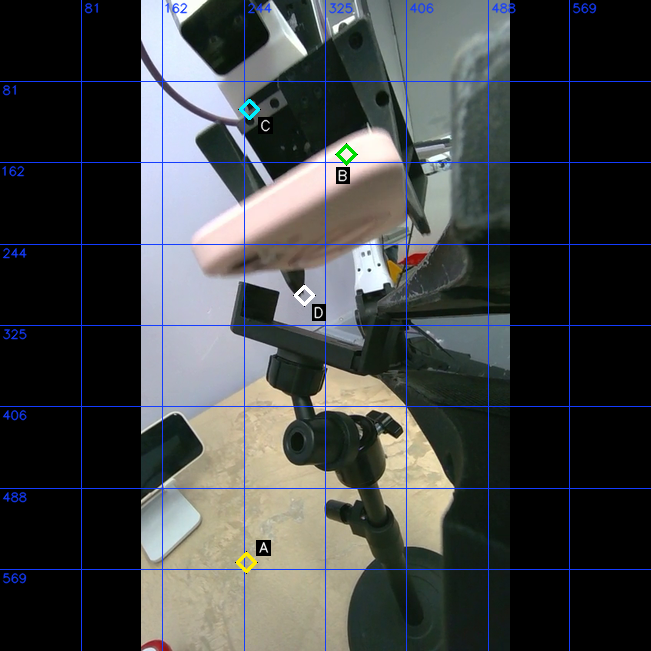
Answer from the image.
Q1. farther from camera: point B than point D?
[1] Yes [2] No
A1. 2

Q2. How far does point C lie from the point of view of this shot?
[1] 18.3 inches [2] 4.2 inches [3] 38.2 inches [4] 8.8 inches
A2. 4

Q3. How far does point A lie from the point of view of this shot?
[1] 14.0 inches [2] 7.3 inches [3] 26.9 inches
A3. 1

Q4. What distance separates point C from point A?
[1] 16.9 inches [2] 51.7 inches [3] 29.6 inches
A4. 1

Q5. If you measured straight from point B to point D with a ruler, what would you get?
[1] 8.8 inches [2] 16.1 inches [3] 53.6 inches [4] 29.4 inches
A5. 4

